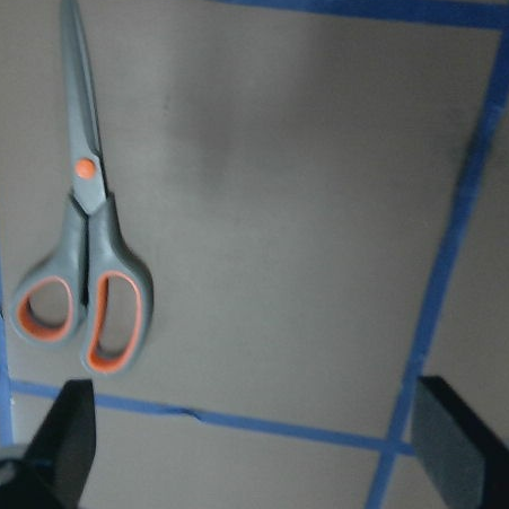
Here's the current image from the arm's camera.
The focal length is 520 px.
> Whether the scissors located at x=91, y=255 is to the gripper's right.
No
